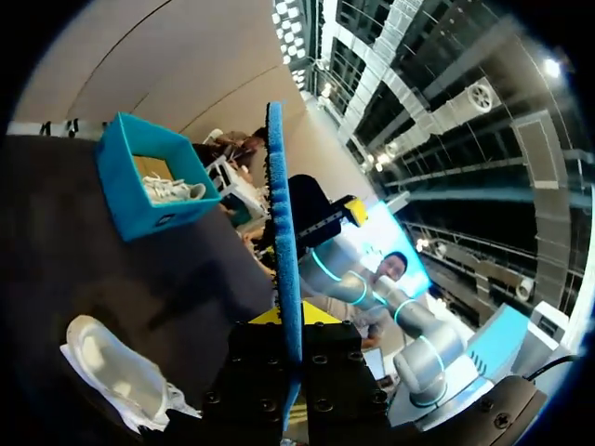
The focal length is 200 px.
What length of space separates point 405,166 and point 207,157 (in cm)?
619.6

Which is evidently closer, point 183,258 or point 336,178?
point 183,258

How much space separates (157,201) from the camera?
0.406 m

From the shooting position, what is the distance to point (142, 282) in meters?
0.322

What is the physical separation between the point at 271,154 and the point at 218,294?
59.2 centimetres

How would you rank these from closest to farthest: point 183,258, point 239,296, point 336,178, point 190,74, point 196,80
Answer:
point 183,258
point 239,296
point 190,74
point 196,80
point 336,178

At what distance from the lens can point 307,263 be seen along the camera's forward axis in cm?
48.5

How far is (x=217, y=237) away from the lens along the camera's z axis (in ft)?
2.505

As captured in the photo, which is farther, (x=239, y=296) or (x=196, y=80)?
(x=196, y=80)

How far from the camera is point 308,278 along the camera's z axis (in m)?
0.483

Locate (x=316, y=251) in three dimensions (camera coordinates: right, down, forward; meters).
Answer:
(0.051, 0.057, 0.471)

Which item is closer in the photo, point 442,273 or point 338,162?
point 338,162

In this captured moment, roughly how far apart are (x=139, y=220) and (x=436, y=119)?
485.6cm

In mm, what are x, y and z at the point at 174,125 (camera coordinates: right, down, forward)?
(-1455, -1222, 1799)

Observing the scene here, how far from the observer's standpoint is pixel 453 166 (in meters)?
3.794

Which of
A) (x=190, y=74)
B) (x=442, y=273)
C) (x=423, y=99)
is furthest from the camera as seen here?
(x=442, y=273)

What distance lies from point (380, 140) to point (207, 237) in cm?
655.3

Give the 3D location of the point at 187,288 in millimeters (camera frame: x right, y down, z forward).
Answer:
(-291, 163, 454)

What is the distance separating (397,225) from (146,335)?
6.591 ft

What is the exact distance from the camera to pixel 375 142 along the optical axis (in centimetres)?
590.2

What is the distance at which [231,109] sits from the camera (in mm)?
2016

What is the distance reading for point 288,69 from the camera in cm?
179.5

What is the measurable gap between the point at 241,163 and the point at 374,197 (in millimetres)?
1598
